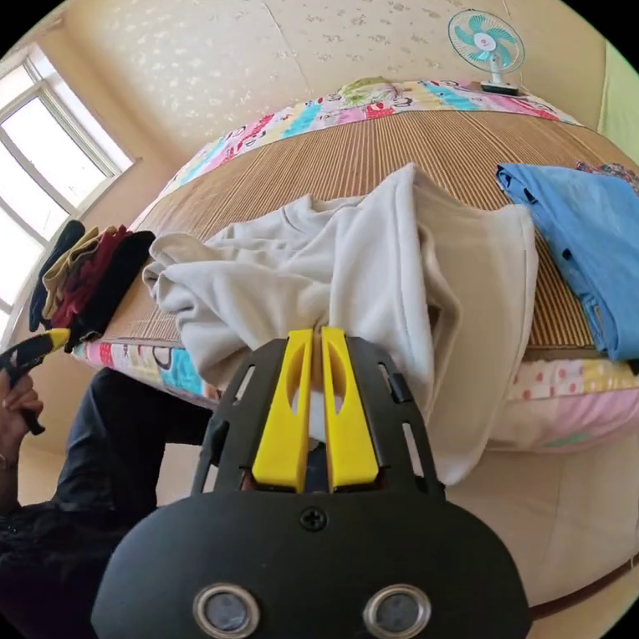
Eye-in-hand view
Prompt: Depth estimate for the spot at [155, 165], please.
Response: Its depth is about 158.6 centimetres.

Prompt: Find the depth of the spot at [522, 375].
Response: Looks like 19.6 centimetres.

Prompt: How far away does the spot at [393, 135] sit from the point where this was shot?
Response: That's 59.7 centimetres.

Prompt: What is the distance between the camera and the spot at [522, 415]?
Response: Roughly 18.9 centimetres.

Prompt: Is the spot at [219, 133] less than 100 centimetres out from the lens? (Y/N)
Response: N

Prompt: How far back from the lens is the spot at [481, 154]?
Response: Looks like 42.9 centimetres.

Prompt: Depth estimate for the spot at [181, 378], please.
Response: Roughly 37.2 centimetres from the viewpoint.

